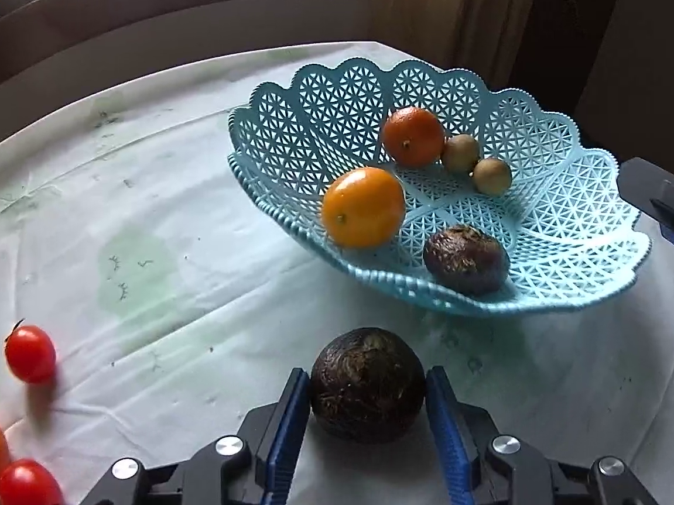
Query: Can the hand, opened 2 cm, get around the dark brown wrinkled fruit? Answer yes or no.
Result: no
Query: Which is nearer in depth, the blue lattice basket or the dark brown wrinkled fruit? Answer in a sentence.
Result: The dark brown wrinkled fruit is closer.
